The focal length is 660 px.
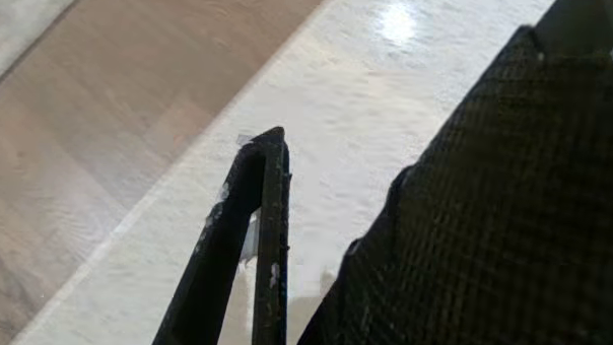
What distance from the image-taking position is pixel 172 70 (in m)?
1.314

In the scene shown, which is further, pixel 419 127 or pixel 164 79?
pixel 164 79

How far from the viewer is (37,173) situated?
130.3 centimetres

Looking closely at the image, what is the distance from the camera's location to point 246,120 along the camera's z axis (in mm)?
325

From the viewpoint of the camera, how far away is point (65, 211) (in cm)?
126.0

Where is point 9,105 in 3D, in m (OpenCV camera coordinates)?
(-0.622, -0.141, 1.374)

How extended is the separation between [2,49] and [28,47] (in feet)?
0.216

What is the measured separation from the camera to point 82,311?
0.305 meters

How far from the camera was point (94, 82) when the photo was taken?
1.347 m

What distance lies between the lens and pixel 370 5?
0.332m

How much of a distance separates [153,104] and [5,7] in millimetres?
473

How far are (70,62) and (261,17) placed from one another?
0.419 metres

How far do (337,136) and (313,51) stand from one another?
49 mm

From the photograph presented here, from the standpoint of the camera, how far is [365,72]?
32.0cm

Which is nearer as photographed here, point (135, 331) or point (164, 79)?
point (135, 331)

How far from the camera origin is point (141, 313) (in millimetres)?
299

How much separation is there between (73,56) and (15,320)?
0.549 m

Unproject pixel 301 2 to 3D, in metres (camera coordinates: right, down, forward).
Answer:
(-0.008, -0.331, 1.286)

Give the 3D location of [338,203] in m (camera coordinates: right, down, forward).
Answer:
(0.015, 0.014, 0.298)

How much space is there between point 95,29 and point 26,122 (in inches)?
9.50
